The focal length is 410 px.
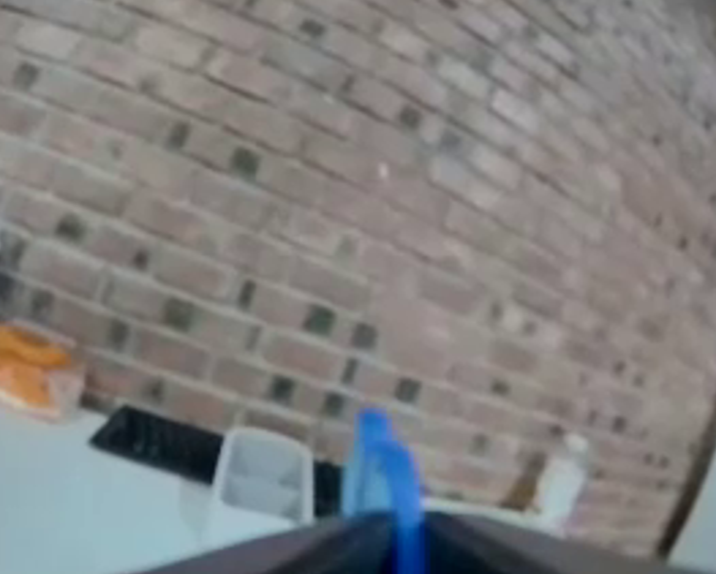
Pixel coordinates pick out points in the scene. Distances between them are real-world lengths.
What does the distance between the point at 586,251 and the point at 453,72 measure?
0.422 metres

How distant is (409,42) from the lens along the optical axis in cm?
62.1

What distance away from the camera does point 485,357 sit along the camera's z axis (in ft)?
2.231

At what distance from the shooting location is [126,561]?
0.932ft

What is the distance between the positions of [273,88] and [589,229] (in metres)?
0.623

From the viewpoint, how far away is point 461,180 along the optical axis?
25.73 inches

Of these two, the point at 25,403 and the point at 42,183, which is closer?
the point at 25,403

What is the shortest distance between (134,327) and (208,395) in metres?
0.140

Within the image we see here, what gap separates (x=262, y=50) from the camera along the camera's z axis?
56.6 cm

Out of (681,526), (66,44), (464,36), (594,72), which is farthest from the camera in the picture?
(681,526)

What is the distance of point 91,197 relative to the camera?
51.8 cm

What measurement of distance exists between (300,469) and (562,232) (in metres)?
0.611

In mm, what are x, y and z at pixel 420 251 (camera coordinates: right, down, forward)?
(98, -57, 641)

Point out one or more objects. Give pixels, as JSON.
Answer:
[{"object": "container", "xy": [259, 474]}, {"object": "blue handle", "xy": [371, 499]}]

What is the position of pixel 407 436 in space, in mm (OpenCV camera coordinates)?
(79, 249, 648)

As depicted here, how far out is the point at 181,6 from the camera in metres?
0.532

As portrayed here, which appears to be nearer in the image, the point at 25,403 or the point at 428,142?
the point at 25,403

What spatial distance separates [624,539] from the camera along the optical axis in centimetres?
82.0
